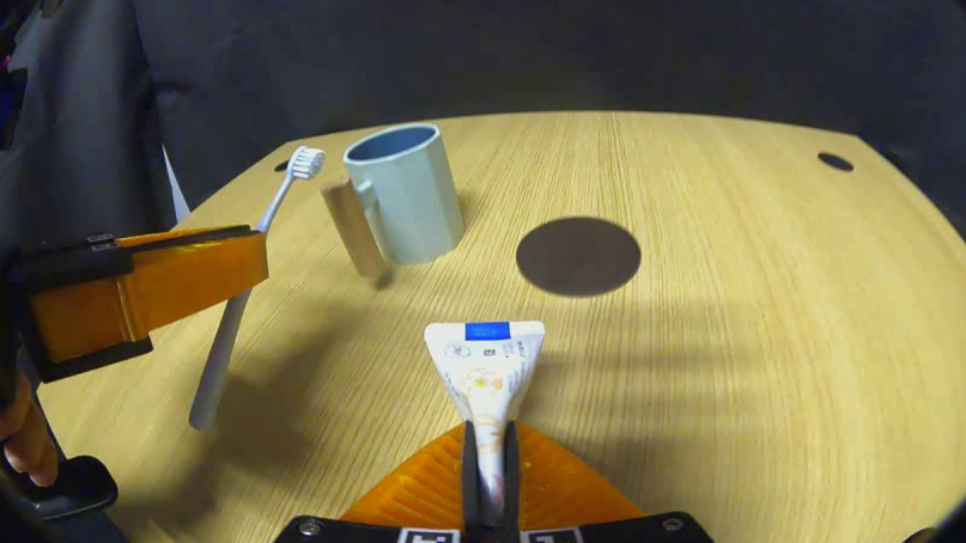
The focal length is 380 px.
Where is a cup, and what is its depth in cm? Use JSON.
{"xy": [403, 193], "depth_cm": 26.2}
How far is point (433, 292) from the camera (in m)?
0.278
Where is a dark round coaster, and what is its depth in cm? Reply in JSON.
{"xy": [577, 257], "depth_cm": 27.9}
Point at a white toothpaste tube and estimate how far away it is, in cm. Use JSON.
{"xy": [486, 366], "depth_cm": 14.9}
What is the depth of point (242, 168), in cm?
71.5
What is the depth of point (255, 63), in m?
0.552
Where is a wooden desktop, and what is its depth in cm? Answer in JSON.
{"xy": [791, 324], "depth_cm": 19.2}
